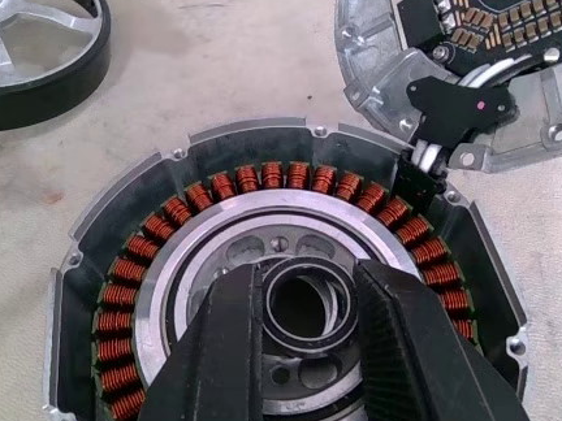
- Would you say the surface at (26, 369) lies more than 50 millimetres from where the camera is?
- Yes.
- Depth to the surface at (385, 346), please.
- 75 millimetres.
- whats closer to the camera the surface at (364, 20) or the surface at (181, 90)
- The surface at (364, 20).
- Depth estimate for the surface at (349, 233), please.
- 111 millimetres.
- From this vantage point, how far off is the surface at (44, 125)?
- 153 millimetres.
